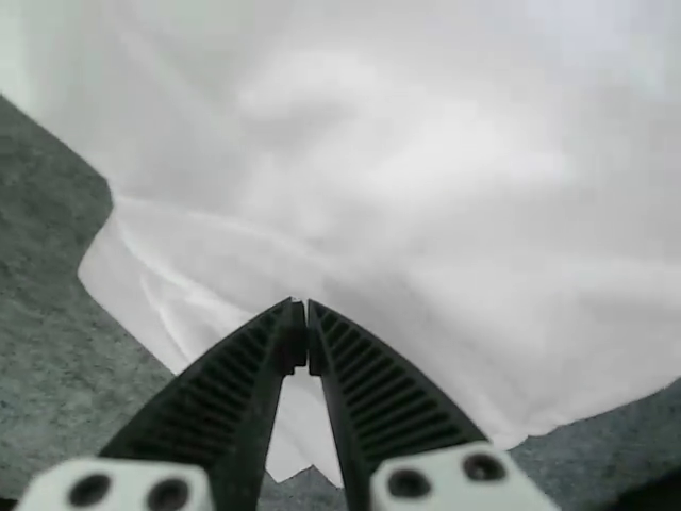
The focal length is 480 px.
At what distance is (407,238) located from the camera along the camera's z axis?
135 mm

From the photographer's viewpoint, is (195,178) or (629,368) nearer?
(195,178)

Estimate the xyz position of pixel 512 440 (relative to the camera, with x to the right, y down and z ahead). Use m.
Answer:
(0.063, 0.067, 0.172)

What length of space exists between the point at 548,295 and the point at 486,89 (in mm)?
63

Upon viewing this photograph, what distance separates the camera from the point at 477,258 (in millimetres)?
137

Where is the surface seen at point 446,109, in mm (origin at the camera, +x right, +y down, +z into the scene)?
(27, -34, 118)

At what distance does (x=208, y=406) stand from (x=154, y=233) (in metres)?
0.06

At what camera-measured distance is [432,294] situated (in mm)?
144

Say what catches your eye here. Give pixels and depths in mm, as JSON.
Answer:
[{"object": "white shirt", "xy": [426, 180], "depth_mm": 127}]

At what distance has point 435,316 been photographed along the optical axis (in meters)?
0.15

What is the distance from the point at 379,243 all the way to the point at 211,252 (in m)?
0.05

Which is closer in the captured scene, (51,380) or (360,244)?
(360,244)

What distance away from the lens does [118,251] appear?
142mm

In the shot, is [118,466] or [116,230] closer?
[118,466]

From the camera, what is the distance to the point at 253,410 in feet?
0.31

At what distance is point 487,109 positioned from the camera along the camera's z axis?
4.62 inches

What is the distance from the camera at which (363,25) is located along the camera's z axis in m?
0.11

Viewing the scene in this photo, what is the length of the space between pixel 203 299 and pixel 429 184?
0.08m
